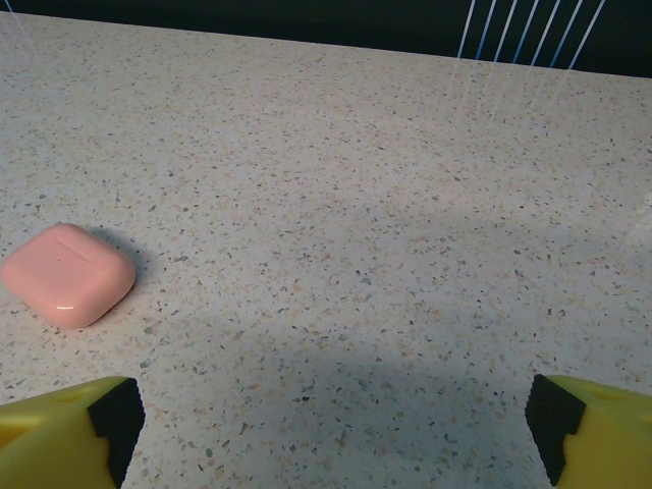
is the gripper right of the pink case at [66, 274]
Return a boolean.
True
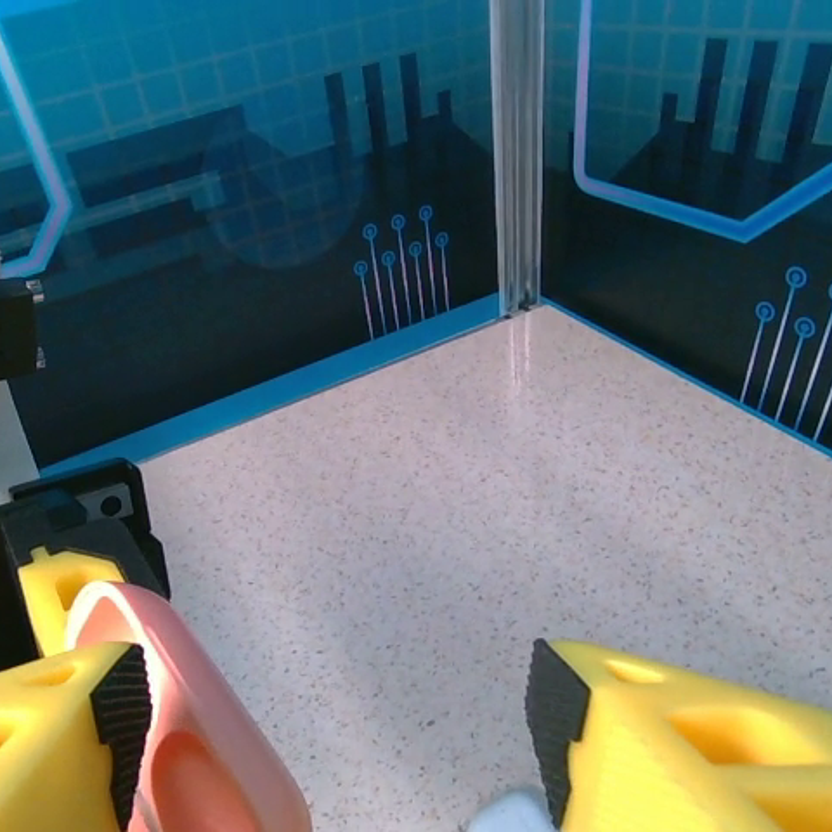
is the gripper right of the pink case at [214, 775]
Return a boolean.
True
